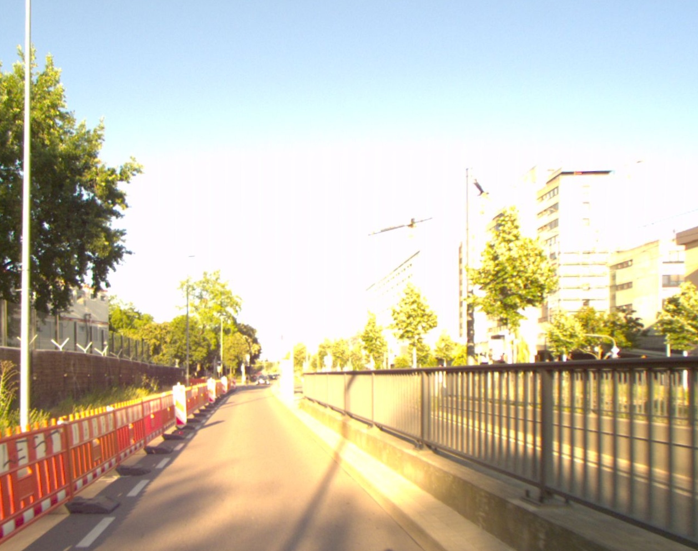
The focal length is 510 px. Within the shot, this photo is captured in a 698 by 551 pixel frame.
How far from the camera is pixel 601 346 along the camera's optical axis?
71.2m

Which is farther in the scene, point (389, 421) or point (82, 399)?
point (82, 399)

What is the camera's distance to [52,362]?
14.6m

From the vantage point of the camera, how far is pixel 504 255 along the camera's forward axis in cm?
1821

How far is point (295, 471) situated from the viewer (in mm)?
7995

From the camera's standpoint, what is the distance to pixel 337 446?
9.65 metres

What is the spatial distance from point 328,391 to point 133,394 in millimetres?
11712

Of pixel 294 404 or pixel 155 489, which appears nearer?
pixel 155 489

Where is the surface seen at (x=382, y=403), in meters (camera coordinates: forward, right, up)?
(7.81, 0.49, -1.97)

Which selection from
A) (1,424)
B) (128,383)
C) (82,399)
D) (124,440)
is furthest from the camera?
(128,383)

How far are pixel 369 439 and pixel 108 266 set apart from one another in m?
24.5

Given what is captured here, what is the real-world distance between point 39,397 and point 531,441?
47.4ft

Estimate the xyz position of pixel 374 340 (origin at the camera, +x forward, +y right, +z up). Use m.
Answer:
(37.37, 1.59, -4.81)

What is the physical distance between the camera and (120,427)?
7.58m

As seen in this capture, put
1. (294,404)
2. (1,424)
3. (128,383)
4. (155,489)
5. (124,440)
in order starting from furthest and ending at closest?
(128,383)
(294,404)
(1,424)
(124,440)
(155,489)

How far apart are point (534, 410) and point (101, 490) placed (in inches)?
236

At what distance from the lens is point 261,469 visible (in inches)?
318

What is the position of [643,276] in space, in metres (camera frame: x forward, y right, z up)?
(90.22, 44.03, -1.51)

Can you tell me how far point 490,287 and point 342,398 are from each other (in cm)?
901

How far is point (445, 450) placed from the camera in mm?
5280

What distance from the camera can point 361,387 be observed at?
9.26 meters

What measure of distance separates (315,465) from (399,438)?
224cm

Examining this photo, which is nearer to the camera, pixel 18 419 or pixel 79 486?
pixel 79 486
